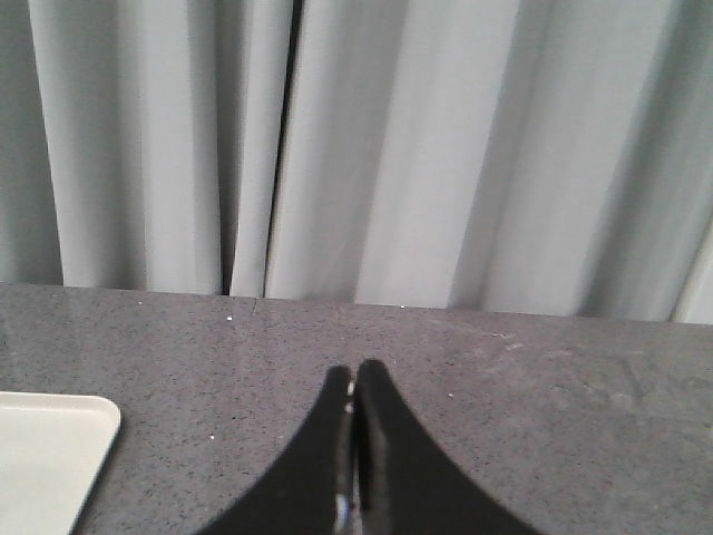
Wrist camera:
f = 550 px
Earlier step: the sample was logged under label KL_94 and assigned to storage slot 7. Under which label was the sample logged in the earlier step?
KL_94

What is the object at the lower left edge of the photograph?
A flat, cream-coloured object with a rounded corner

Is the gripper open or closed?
It appears closed

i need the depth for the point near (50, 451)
~44.1 cm

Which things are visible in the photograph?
Pale curtain-like folds, a speckled grey surface, a flat cream-coloured object and a dark gripper

